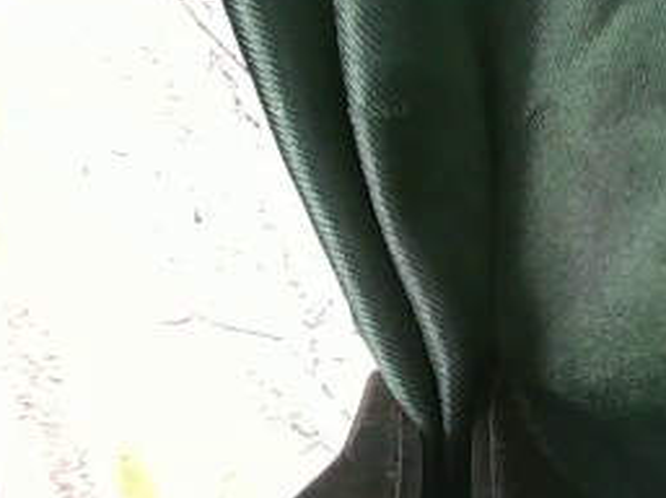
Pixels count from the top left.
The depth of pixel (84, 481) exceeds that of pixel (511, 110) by 0.183 m.
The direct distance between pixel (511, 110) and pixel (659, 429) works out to 0.043 m.
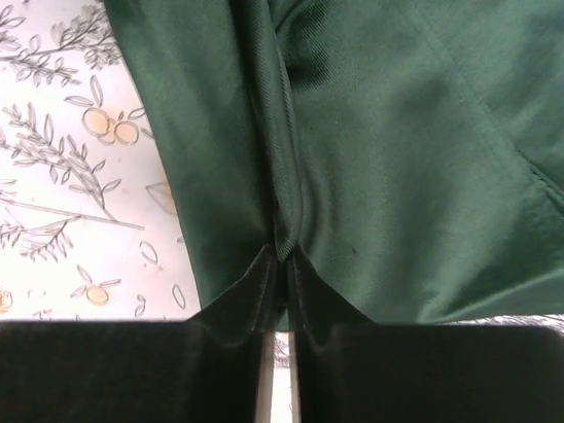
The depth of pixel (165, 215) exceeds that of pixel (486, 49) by 0.027 m.
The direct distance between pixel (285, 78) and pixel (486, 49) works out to 0.067 m.
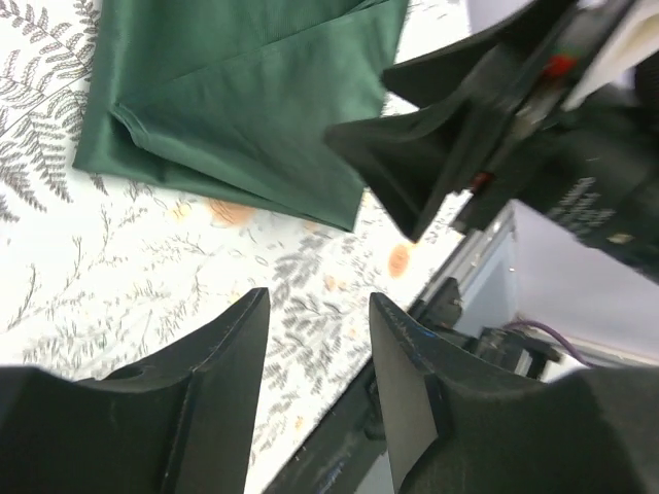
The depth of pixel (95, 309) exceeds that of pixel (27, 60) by 0.039 m.
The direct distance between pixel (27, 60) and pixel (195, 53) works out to 0.087 m.
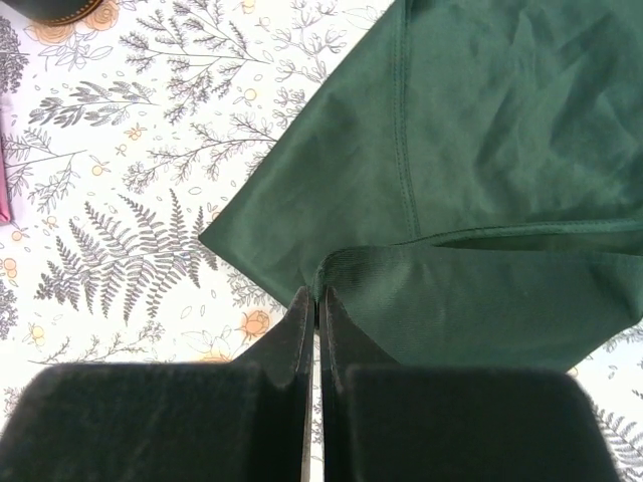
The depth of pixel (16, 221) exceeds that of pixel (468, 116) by 0.048 m.
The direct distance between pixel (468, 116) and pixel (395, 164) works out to 0.059 m.
